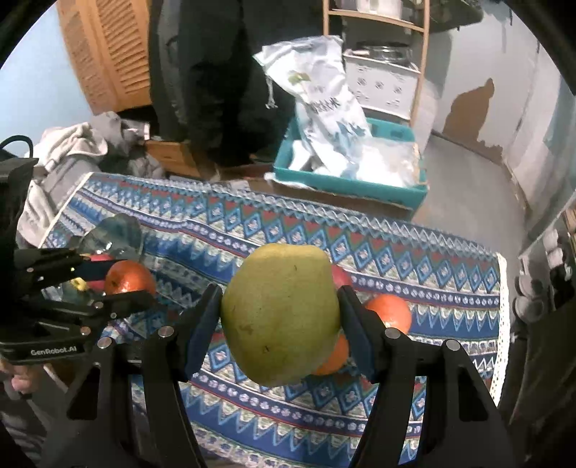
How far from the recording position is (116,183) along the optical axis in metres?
0.469

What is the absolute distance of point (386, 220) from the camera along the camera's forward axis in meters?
0.328

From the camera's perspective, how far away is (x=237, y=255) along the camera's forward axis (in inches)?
13.27

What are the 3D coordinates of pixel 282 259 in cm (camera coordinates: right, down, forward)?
(0.2, 1.2, 9.7)

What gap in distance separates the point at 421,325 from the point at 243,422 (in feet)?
0.899

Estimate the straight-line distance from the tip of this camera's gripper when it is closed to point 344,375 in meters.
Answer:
0.199

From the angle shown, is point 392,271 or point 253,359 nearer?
point 253,359

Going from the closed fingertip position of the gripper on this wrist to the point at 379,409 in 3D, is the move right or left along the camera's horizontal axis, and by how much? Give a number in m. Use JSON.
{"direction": "right", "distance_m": 0.026}

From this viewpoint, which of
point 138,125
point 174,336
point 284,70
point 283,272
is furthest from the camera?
point 138,125

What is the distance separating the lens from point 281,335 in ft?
0.273

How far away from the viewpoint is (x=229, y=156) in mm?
828

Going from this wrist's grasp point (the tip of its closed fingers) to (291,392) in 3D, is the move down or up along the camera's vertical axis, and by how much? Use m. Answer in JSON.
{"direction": "down", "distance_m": 0.164}

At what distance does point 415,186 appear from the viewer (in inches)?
15.56

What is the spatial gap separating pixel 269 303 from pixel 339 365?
18.8 centimetres

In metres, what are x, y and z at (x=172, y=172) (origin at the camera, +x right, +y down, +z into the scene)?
(-0.528, -0.300, 0.997)

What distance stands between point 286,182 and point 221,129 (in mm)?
274

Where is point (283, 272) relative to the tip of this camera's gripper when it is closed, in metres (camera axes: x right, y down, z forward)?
(0.001, -0.020, -0.037)

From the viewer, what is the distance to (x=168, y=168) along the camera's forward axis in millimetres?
977

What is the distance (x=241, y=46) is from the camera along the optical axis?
1.289 ft

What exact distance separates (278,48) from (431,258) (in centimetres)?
50.1

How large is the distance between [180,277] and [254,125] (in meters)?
0.477

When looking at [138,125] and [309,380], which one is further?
[138,125]

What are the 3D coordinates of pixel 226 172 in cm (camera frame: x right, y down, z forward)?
(-20.5, -23.7, 84.1)

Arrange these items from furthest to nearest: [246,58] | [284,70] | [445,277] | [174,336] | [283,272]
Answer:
[246,58] > [284,70] > [445,277] > [283,272] > [174,336]

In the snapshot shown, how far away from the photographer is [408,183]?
414mm

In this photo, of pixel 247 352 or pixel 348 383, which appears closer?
pixel 247 352

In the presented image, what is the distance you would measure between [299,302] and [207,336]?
0.043 m
